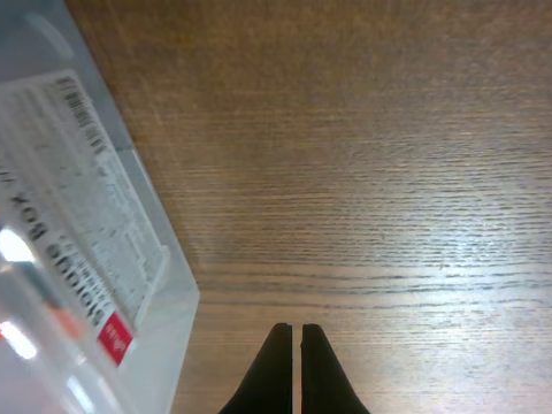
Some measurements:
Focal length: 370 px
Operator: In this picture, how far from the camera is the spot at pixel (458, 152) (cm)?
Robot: 15.8 cm from the camera.
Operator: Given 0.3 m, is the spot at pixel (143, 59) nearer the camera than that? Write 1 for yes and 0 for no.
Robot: 1
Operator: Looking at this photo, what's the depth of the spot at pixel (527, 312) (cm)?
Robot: Around 19.6 cm.
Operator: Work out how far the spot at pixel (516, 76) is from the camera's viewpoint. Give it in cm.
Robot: Estimated at 14.2 cm.
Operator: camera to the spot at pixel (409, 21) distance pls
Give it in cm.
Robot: 13.7 cm from the camera.
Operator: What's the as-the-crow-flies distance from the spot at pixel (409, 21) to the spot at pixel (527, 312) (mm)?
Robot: Somewhere around 166 mm.
